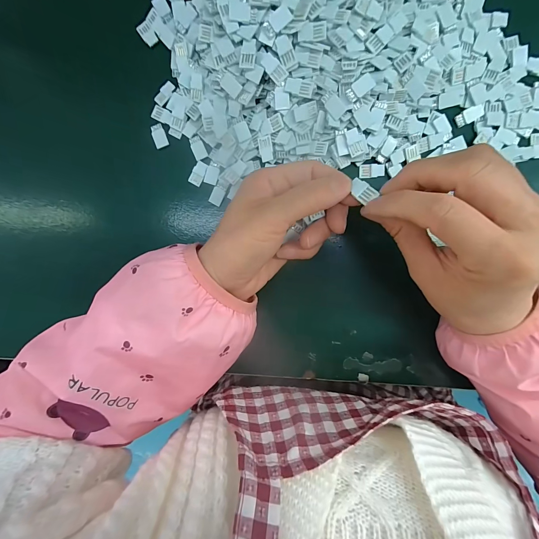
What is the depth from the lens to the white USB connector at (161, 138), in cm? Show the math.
Opposite edges: (154, 124), (163, 148)
Actual span across the view ≈ 2.2 cm
Apparent span = √((163 - 154)² + (148 - 124)²) = 26 px
Focal length ≈ 280 px
Distance from the camera = focal length · actual span / apparent span = 280 · 2.2 / 26 = 23.7 cm
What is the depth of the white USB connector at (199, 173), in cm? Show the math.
Opposite edges: (203, 162), (193, 184)
Actual span across the view ≈ 2.2 cm
Apparent span = √((203 - 193)² + (184 - 162)²) = 24 px
Distance from the camera = focal length · actual span / apparent span = 280 · 2.2 / 24 = 25.7 cm
